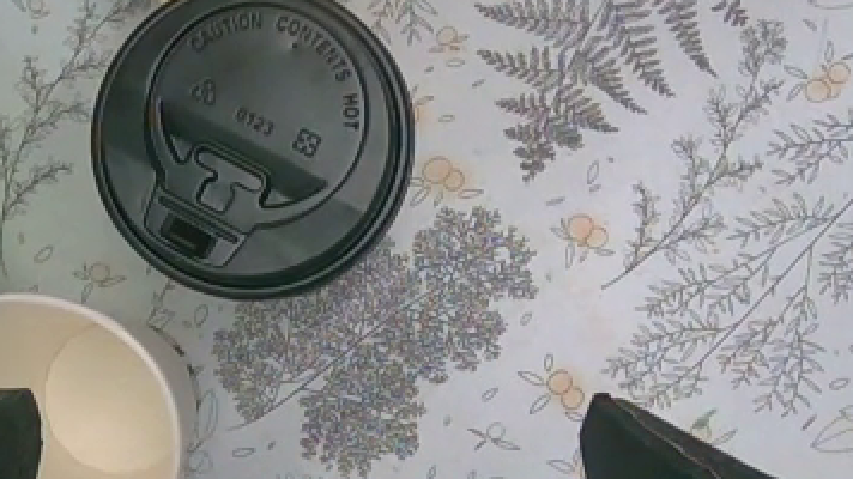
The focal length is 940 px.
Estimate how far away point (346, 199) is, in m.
0.25
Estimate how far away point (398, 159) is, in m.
0.26
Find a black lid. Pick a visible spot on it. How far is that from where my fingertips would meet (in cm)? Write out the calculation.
Where the fingertips would meet: pixel (310, 417), depth ~ 14.9 cm
Black lid: pixel (255, 113), depth ~ 25.4 cm
Ahead = object depth - fingertip depth = 25.4 - 14.9 = 10.5 cm
Right of the fingertips ~ -1.6 cm
Down from the fingertips ~ -6.9 cm
Straight-line distance = sqrt(ahead**2 + right**2 + down**2) = sqrt(10.5**2 + (-1.6)**2 + (-6.9)**2) = 12.7 cm
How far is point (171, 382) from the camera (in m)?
0.28
